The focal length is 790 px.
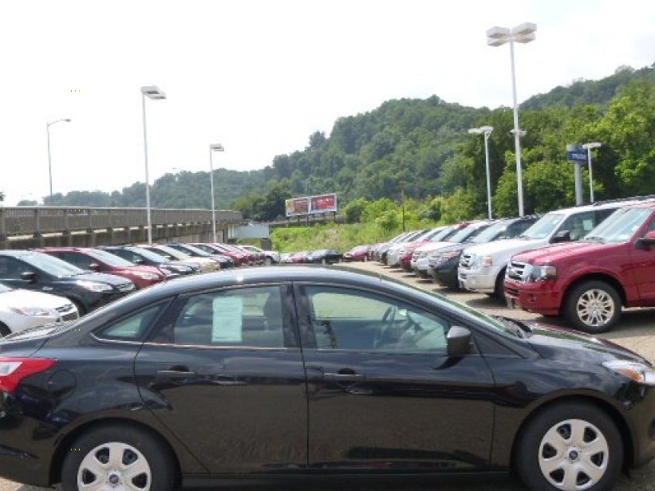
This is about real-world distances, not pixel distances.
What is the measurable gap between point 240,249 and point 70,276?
27.8 m

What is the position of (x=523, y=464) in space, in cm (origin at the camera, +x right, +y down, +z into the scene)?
(112, 125, 453)

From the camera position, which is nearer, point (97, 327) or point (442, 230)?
point (97, 327)

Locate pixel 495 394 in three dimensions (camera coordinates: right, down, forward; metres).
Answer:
(0.96, 0.85, 4.49)

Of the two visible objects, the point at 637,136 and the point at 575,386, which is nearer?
the point at 575,386

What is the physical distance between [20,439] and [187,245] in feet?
86.9

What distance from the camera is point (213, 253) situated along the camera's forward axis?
101 feet

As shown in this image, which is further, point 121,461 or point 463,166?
point 463,166

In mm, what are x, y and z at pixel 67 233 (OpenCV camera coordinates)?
(-10295, -458, 30992)

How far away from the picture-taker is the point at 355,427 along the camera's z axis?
4.45 m

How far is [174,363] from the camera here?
4496mm

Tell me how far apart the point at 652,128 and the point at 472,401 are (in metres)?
53.3

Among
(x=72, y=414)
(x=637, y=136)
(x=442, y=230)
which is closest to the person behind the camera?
(x=72, y=414)

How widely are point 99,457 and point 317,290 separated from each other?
5.11 ft

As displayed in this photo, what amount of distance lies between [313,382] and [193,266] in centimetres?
1764

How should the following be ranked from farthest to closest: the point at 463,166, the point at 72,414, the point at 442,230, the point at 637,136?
the point at 463,166 > the point at 637,136 > the point at 442,230 > the point at 72,414

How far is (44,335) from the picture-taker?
15.8 ft

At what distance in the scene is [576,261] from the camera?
10379 mm

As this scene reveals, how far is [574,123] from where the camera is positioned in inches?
2416

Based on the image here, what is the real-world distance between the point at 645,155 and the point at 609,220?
4335 centimetres

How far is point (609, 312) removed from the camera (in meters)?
10.4

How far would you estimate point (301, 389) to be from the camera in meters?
4.44

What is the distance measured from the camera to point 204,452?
4.47 m
